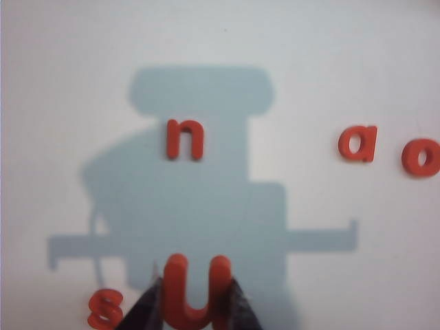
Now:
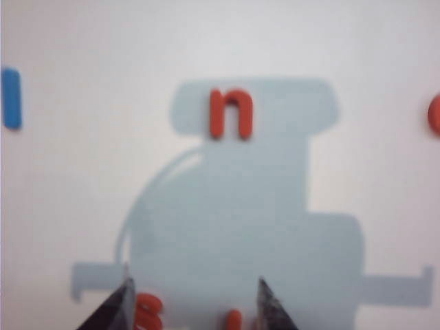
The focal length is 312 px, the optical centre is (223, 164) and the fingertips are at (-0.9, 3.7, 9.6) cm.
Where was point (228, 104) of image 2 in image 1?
[183, 131]
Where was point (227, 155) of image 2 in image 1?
[182, 172]
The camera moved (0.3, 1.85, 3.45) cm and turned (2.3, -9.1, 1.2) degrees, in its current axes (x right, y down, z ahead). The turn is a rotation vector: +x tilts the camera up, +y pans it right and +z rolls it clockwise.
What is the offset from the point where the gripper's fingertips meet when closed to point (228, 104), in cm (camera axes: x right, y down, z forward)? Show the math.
Same point in image 1: (183, 131)
Lens distortion: small
With the camera's turn undone = (183, 131) rotated by (-2.3, 9.1, -1.2) degrees = (232, 144)
Shift in y = 144 - 104 = 40 px
Pixels from centre = 144 - 164 = -20 px
Depth = (focal length × move down - pixels from centre × move ahead) / shift = (312 × 1.85 - (-20) × 3.45) / 40 = (577.2 - (-69)) / 40 = 646.2 / 40 = 16.2 cm
Right of the camera = (x - centre x) × depth / focal length = (228 - 223) × 16.2 / 312 = 0.3 cm
Down from the camera = (y - centre y) × depth / focal length = (104 - 164) × 16.2 / 312 = -3.1 cm
Offset = (right, down, depth) - fingertips = (0.3, -3.1, 16.2) - (-0.9, 3.7, 9.6) = (1.2, -6.8, 6.6) cm
Is that point where the fingertips would close? no
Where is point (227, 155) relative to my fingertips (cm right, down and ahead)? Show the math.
Same point in image 1: (182, 172)
Lens distortion: small
With the camera's turn undone = (182, 172) rotated by (-2.3, 9.1, -1.2) degrees = (232, 185)
Shift in y = 185 - 155 = 30 px
Pixels from centre = 185 - 164 = 21 px
Depth = (focal length × move down - pixels from centre × move ahead) / shift = (312 × 1.85 - 21 × 3.45) / 30 = (577.2 - 72.45) / 30 = 504.75 / 30 = 16.8 cm
Right of the camera = (x - centre x) × depth / focal length = (227 - 223) × 16.8 / 312 = 0.2 cm
Down from the camera = (y - centre y) × depth / focal length = (155 - 164) × 16.8 / 312 = -0.5 cm
Offset = (right, down, depth) - fingertips = (0.2, -0.5, 16.8) - (-0.9, 3.7, 9.6) = (1.1, -4.2, 7.2) cm
Is that point where the fingertips would close? no
